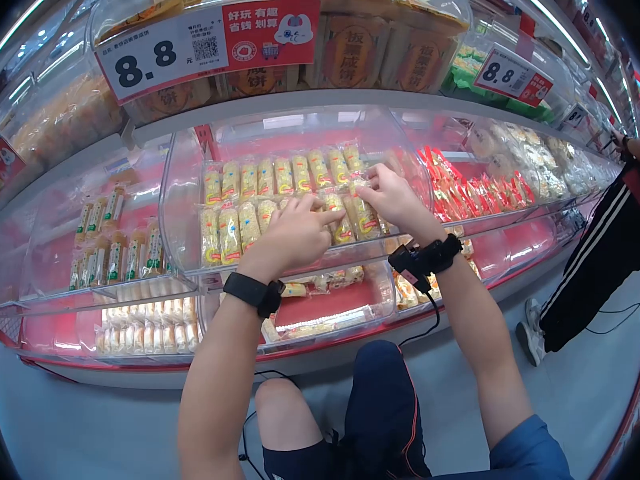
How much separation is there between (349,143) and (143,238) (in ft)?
1.406

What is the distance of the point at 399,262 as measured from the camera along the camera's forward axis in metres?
0.312

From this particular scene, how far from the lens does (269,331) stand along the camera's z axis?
1.471 ft

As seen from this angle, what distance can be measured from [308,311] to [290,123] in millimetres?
774

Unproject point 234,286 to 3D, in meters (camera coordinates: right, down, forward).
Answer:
(-0.080, 0.043, 0.216)

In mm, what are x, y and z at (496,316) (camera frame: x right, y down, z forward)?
(219, 92, 235)

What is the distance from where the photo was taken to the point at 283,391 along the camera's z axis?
1.236 ft

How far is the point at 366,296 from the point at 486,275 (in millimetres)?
362

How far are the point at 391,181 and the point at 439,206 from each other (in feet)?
0.328

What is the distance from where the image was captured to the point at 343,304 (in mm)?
557

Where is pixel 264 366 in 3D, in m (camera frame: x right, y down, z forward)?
(-0.143, 0.327, 0.567)

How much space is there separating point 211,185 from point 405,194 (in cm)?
32.1

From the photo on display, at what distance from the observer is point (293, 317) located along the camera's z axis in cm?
51.8

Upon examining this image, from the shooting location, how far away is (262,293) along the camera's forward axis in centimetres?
20.7

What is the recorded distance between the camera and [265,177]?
0.410m

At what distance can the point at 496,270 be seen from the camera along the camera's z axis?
58.5 cm

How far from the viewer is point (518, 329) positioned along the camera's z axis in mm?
768
